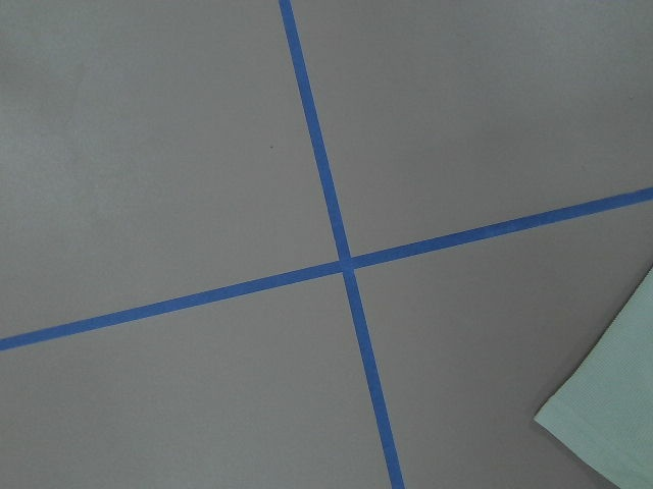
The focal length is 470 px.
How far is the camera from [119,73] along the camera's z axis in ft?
1.391

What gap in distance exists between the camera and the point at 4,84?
1.419 feet

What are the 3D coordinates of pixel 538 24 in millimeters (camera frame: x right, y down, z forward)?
(178, -188, 399)

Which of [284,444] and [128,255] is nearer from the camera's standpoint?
[284,444]

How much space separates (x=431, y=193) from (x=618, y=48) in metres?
0.197

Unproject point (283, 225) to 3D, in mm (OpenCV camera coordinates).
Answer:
(-37, -18, 400)

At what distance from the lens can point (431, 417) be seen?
1.233 feet

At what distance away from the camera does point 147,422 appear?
393mm

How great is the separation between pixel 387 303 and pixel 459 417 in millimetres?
105

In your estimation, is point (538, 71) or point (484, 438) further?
point (538, 71)

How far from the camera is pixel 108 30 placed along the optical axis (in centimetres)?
42.9

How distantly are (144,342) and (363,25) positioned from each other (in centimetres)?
33.0

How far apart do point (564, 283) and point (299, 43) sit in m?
0.299

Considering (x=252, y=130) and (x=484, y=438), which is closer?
(x=484, y=438)

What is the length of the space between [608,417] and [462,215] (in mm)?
191

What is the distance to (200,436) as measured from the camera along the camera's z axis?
38.8cm

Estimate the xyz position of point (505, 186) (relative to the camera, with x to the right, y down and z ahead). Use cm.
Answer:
(14.6, -4.9, 38.8)

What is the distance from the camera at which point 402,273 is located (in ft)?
1.274

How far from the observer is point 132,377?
397mm

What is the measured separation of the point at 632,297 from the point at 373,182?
8.74 inches

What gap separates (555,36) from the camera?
0.397m
